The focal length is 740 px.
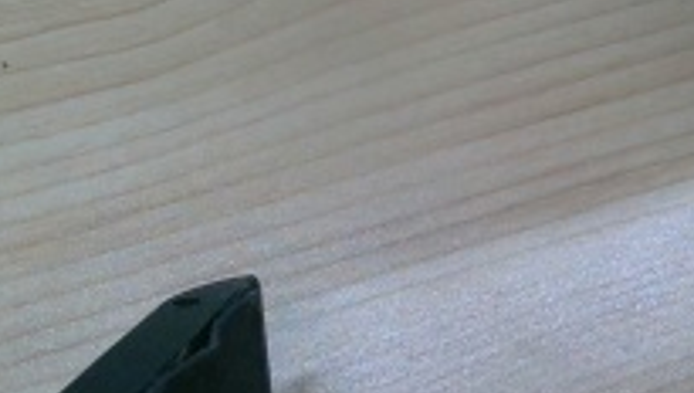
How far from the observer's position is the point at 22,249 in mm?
127

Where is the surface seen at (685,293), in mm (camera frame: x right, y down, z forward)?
(51, 14, 105)

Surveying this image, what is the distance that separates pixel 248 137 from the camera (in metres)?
0.134

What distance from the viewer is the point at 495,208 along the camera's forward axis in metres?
0.119

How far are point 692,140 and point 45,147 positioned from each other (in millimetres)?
112

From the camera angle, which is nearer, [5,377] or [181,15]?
[5,377]

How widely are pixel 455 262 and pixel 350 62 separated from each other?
0.047 metres

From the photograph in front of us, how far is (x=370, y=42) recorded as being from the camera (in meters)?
0.144

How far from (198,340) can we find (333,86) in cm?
7.2

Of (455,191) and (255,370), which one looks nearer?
(255,370)

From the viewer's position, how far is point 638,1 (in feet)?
0.463

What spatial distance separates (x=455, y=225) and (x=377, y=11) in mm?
52

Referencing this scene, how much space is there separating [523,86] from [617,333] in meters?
0.051

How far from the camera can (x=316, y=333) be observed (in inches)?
4.36

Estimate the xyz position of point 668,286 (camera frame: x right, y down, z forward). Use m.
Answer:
(0.049, 0.013, 0.106)

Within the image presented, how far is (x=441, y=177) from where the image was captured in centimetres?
12.4

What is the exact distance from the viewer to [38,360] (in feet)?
0.377

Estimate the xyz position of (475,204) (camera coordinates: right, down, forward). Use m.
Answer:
(0.021, 0.001, 0.120)

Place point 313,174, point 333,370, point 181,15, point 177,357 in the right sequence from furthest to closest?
point 181,15 → point 313,174 → point 333,370 → point 177,357

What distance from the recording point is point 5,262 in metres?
0.126

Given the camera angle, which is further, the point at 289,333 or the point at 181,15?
the point at 181,15

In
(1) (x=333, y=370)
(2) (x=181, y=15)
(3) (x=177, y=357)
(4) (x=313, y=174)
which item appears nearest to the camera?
(3) (x=177, y=357)

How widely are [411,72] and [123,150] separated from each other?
52mm
